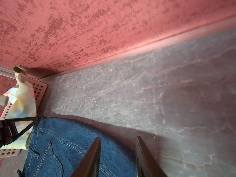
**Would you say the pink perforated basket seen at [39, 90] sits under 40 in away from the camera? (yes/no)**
yes

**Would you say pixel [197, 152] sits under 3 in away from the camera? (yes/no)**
no

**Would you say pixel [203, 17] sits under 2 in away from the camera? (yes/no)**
no

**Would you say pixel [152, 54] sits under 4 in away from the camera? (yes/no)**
no

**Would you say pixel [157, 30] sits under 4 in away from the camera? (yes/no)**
no

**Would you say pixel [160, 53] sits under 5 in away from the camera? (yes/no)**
no

